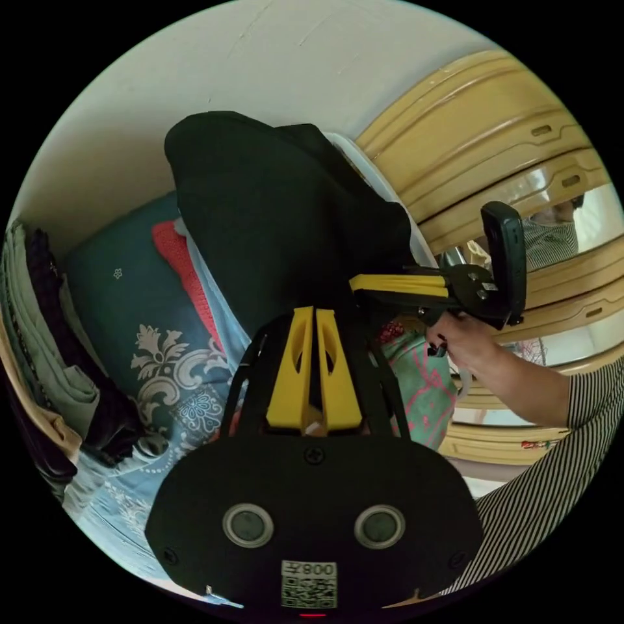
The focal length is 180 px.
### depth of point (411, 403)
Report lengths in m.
0.403 meters

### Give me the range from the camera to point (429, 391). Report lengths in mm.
450 millimeters

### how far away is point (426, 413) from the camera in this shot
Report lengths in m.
0.411 meters

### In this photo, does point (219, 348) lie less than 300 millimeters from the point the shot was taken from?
nope

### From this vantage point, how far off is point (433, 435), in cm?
40.5 centimeters

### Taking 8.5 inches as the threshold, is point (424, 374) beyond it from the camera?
yep

